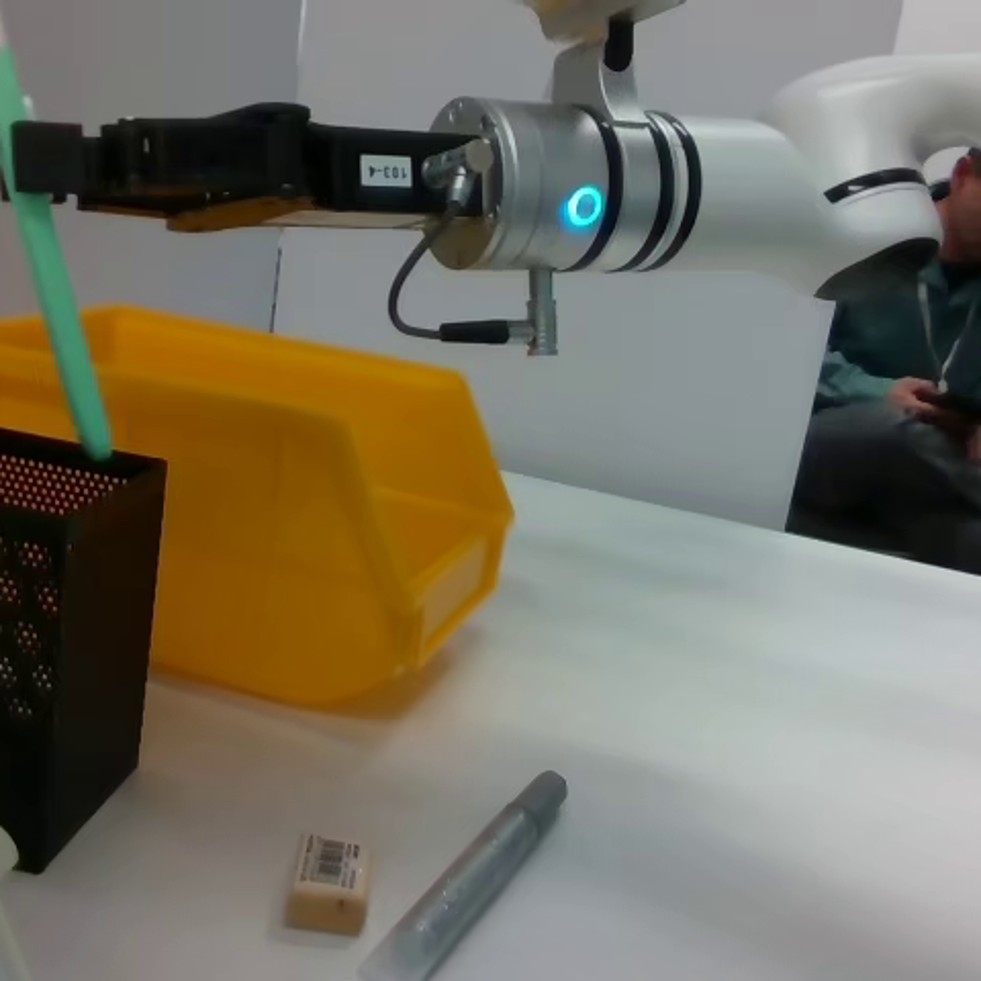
<question>To slide the tan eraser away from the centre of the photo, which side of it should I push, right or left?
Options: left | right</question>
<answer>right</answer>
<question>If a spotlight crossed the photo starting at the right edge, would it light the tan eraser before or after lighting the centre?
Options: before | after</question>
<answer>after</answer>
